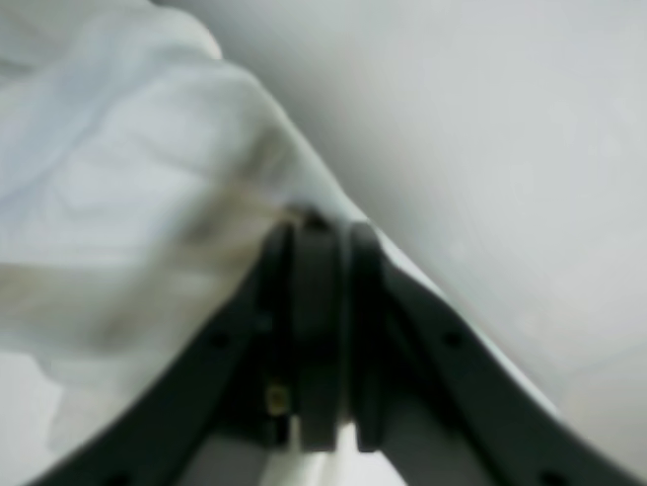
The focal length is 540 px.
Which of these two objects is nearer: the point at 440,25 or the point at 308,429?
the point at 308,429

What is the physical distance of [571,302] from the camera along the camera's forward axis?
668mm

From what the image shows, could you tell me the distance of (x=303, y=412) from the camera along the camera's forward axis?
0.096m

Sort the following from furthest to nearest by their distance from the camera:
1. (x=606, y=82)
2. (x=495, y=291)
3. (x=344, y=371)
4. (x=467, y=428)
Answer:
(x=495, y=291)
(x=606, y=82)
(x=344, y=371)
(x=467, y=428)

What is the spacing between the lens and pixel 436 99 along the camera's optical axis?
0.578m

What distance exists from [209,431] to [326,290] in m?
0.035

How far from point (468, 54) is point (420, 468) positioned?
0.520m

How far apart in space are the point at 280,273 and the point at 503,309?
0.675 meters

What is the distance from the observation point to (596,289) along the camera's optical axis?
0.641m

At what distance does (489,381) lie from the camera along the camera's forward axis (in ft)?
0.239

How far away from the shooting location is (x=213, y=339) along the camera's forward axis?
86 mm

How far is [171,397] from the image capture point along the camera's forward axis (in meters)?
0.071

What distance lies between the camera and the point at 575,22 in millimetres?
483

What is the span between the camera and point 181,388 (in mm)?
73

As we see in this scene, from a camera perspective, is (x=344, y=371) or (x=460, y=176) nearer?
(x=344, y=371)

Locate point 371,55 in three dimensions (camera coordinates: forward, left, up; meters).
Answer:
(0.578, -0.050, 0.192)

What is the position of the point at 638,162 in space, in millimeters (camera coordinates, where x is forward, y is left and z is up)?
(530, -309, 78)

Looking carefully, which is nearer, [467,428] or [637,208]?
[467,428]

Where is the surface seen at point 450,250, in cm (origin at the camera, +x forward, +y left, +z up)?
(69.8, -16.4, -1.1)

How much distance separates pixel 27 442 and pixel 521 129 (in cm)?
51.4

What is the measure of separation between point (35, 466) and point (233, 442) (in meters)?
0.351

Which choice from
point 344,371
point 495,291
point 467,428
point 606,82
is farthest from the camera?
point 495,291

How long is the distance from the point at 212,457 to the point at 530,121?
0.553 metres
